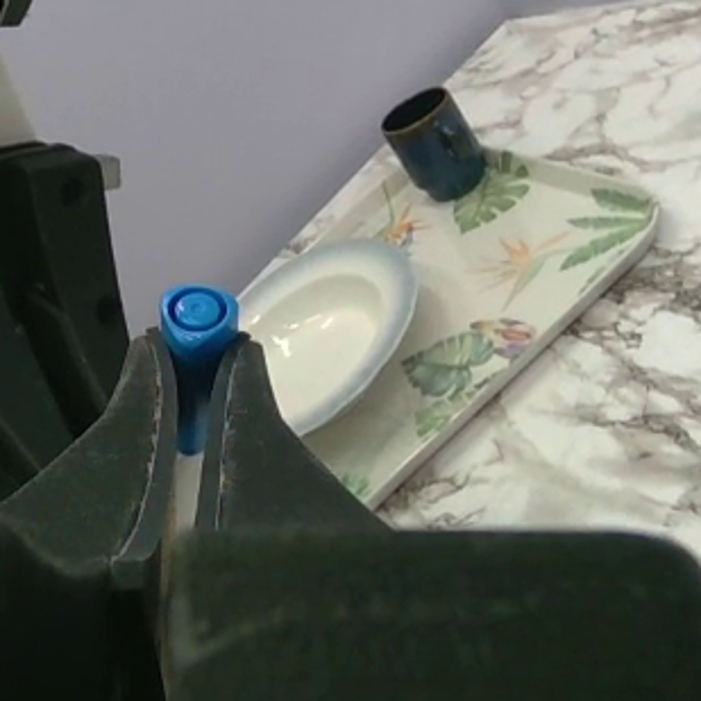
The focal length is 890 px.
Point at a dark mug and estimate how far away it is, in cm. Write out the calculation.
Position in the image: (429, 137)
Endpoints: (409, 101), (463, 192)
Size in pixels = √((463 - 409)² + (192 - 101)²) = 106 px
True size ≈ 9.1 cm
Depth = focal length × true size / size in pixels = 890 × 9.1 / 106 = 76.4 cm
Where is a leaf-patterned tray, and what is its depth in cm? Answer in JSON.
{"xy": [516, 257], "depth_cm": 64.3}
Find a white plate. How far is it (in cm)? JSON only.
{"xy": [330, 314], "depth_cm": 70.1}
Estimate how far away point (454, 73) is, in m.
0.962
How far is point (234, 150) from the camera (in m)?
0.897
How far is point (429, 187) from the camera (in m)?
0.755
